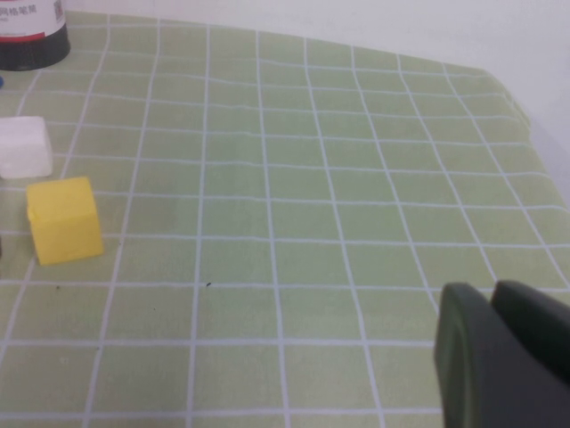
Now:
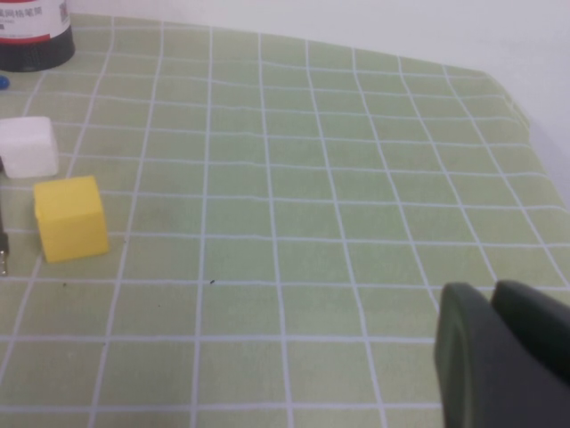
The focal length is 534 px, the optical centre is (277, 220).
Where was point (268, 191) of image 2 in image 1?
[266, 191]
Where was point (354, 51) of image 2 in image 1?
[352, 49]
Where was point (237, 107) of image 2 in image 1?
[234, 106]
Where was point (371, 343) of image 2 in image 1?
[370, 347]
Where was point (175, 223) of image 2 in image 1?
[170, 224]
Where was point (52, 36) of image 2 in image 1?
[46, 34]
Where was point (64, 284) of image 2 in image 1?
[57, 287]
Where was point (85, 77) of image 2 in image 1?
[80, 75]
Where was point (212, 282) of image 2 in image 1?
[208, 284]
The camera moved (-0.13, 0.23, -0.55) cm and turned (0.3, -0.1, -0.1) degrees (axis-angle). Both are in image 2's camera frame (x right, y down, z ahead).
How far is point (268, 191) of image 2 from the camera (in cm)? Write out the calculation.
In image 1: (266, 191)
Lens distortion: small
Without the rotation = (266, 191) rotated by (-0.3, 0.1, 0.1) degrees = (267, 194)
Parallax in y = 194 - 191 = 3 px, too small to triangulate
Estimated depth ≈ 40.5 cm
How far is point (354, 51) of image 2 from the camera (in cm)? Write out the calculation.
In image 1: (352, 49)
Lens distortion: small
Without the rotation = (352, 49) rotated by (-0.3, 0.1, 0.1) degrees = (353, 52)
Parallax in x = 353 - 354 = -1 px, too small to triangulate
Estimated depth ≈ 60.2 cm
